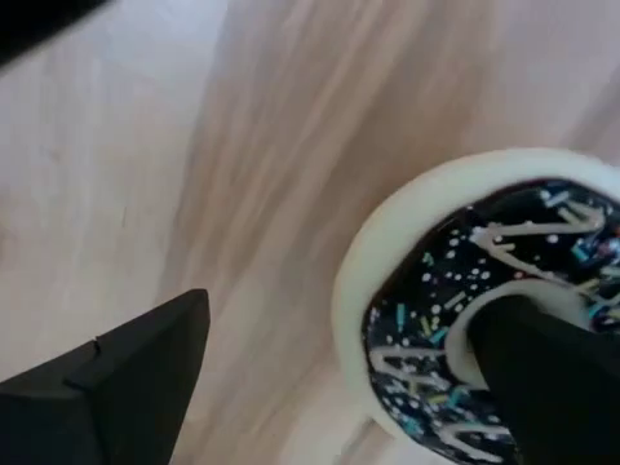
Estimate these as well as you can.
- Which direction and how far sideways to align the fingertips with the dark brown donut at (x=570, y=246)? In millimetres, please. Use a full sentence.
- Relative to the jaws, the side-to-side position of the dark brown donut at (x=570, y=246) is 43 mm to the right.
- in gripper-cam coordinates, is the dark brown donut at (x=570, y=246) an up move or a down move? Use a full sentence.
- Pointing the TCP at the dark brown donut at (x=570, y=246) means moving it in the image up.
